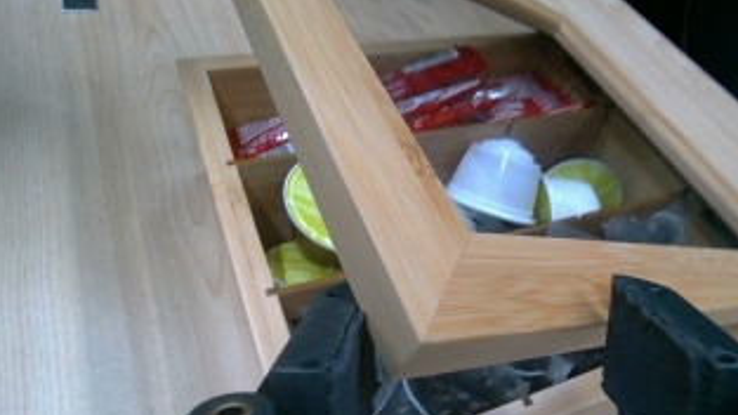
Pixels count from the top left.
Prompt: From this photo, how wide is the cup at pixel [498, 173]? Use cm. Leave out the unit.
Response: 4.1

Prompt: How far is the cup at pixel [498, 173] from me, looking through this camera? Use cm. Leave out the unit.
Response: 24.6

